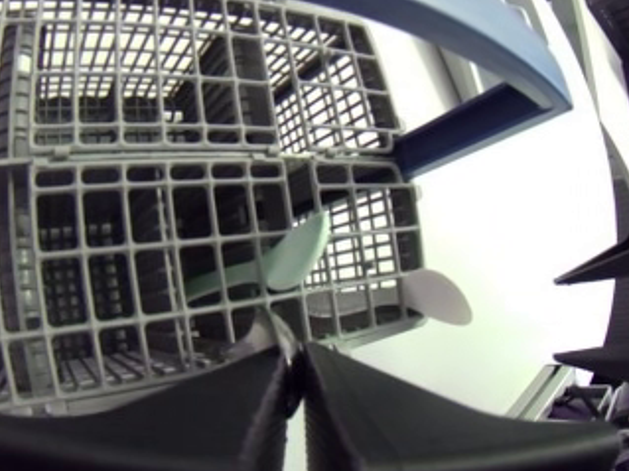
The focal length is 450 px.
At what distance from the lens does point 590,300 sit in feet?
1.899

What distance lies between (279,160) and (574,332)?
1.798 feet

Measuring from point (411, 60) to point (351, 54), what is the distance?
262mm

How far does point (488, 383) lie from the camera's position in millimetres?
400

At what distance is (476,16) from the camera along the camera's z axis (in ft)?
0.245

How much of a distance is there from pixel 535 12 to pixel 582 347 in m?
0.501

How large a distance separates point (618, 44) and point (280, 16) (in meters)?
1.395

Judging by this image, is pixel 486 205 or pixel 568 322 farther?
pixel 568 322

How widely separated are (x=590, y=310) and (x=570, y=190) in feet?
0.600

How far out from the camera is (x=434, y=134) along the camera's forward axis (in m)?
0.179

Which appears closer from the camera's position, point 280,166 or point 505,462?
point 505,462

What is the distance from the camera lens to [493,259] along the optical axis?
435mm

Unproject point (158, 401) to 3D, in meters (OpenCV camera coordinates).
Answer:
(-0.023, 0.025, 0.061)

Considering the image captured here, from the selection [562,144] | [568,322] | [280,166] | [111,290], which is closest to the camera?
[280,166]

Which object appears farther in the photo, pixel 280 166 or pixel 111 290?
pixel 111 290

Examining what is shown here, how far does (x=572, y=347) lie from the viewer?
52.4 centimetres

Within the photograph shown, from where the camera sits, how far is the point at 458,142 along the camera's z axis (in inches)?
6.81

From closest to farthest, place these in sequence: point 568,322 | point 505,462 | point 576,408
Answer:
point 505,462 → point 576,408 → point 568,322

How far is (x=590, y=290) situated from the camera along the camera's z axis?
1.918 feet

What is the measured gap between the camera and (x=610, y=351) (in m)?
0.236

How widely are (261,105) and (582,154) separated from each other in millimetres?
687

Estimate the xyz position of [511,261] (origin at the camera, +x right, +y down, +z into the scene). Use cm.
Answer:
(21.5, 2.8, 45.5)

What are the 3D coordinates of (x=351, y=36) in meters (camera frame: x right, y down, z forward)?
(0.018, -0.093, 0.194)
